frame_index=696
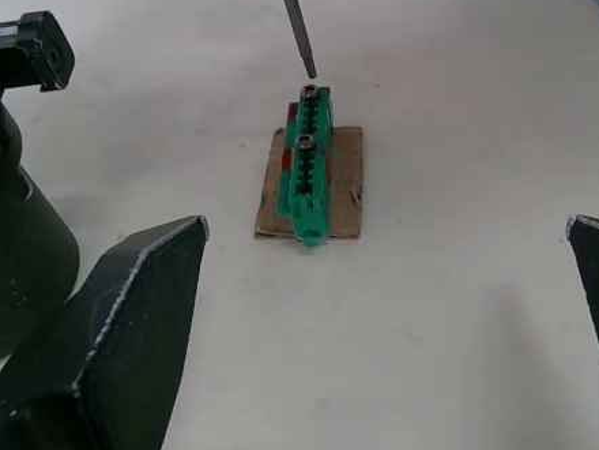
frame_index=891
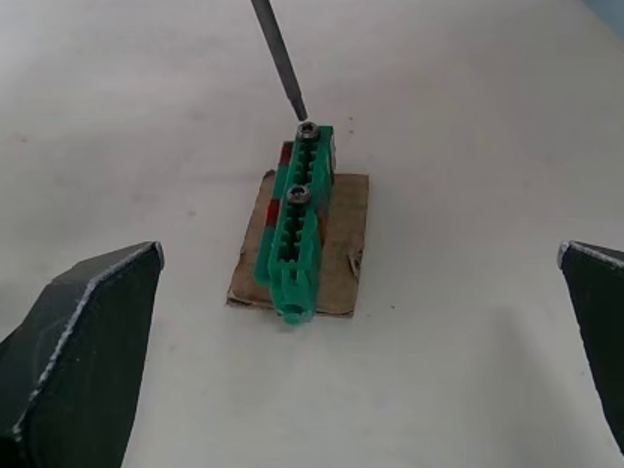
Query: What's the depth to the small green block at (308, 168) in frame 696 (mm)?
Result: 141
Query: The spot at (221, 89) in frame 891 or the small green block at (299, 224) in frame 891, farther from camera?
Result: spot at (221, 89) in frame 891
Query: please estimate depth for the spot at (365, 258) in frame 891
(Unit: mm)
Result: 134
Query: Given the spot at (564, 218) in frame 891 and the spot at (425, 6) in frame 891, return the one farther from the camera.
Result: spot at (425, 6) in frame 891
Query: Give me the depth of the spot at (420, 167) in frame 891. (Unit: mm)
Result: 151
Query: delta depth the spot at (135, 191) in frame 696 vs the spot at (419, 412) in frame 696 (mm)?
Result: 48
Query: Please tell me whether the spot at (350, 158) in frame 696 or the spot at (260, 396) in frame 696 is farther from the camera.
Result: spot at (350, 158) in frame 696
